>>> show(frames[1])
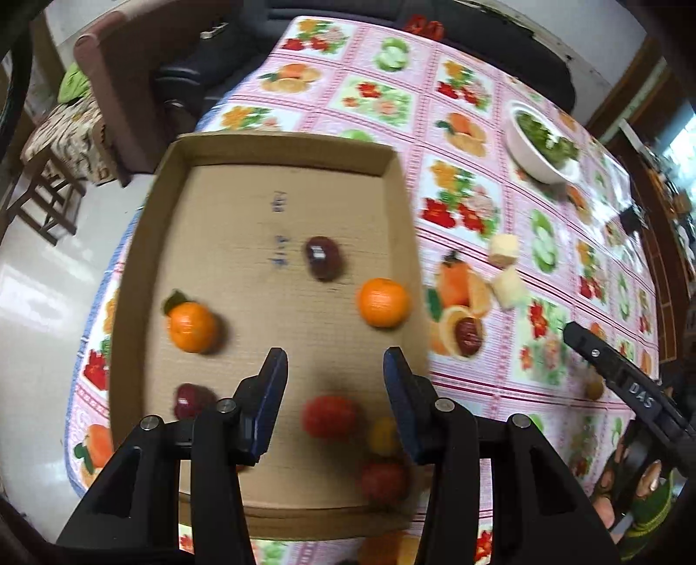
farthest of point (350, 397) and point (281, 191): point (281, 191)
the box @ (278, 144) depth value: 0.208 m
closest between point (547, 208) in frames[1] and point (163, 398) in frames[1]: point (163, 398) in frames[1]
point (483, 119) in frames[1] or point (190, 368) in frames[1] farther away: point (483, 119) in frames[1]
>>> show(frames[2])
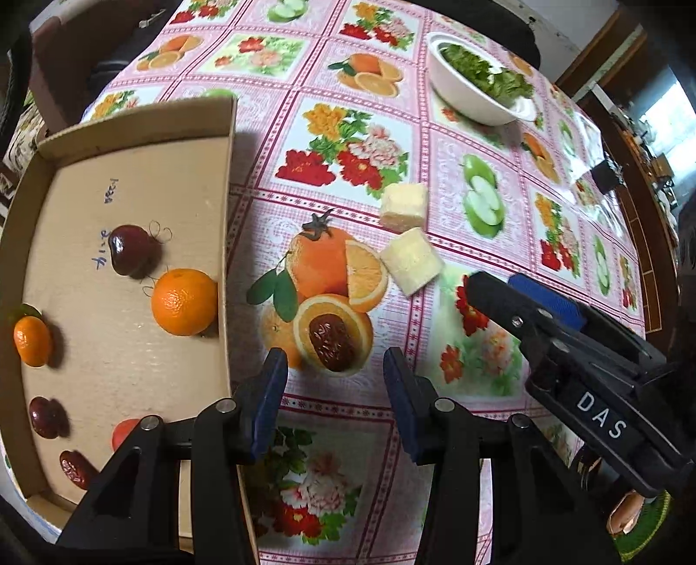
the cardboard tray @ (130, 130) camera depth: 0.134 m
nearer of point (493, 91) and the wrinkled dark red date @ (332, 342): the wrinkled dark red date @ (332, 342)
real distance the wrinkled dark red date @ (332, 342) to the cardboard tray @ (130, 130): 0.214 m
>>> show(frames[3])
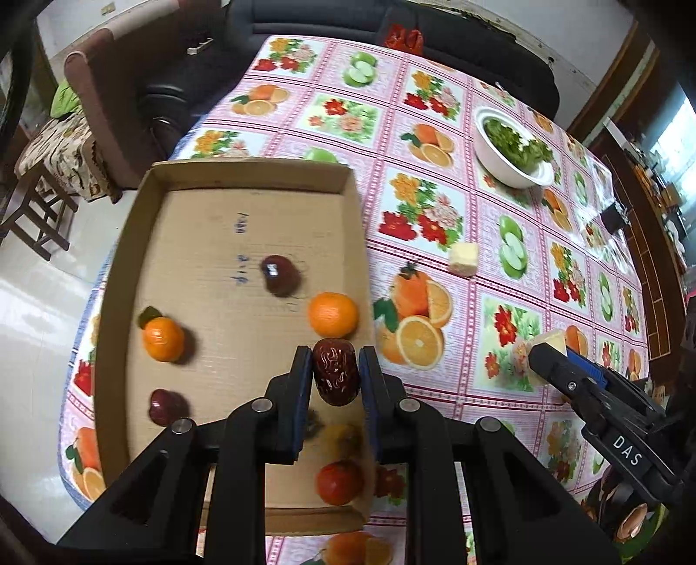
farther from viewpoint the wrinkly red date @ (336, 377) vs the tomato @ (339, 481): the tomato
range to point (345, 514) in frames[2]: 0.124 m
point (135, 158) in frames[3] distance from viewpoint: 0.935 m
